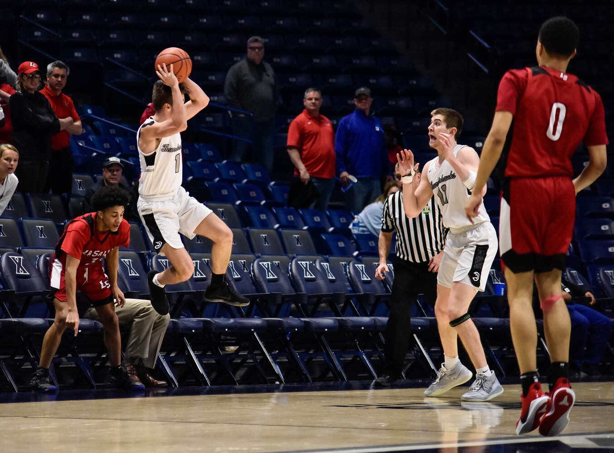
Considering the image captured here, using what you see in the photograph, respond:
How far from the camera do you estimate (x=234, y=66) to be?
71.8ft

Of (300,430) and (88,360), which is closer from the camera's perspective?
(300,430)

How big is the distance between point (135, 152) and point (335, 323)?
5.88 meters

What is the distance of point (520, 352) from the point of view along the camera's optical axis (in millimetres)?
7725

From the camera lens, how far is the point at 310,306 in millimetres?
17330

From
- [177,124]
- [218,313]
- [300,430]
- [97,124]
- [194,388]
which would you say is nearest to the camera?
[300,430]

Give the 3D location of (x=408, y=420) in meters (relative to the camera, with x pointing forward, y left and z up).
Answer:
(8.63, -0.49, -0.95)

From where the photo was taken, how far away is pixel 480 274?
437 inches

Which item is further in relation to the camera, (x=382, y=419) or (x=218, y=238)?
(x=218, y=238)

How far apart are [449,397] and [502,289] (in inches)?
242

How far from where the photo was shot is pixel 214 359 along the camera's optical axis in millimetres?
14464

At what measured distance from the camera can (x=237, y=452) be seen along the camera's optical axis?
649 centimetres

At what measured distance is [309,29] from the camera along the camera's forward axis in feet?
91.4

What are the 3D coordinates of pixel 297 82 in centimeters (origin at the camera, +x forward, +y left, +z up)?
(2532, 13, 207)

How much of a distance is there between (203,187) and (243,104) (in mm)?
2797

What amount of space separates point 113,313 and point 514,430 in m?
5.67

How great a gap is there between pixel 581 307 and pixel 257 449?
1119 cm

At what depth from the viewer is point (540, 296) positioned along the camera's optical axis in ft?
26.3

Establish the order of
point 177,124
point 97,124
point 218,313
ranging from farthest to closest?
point 97,124, point 218,313, point 177,124

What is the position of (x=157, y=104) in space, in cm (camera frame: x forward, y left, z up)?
(1147, 97, 79)

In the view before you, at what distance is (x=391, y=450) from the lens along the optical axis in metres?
6.36

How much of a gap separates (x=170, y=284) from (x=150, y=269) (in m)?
2.03

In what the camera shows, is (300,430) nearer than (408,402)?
Yes
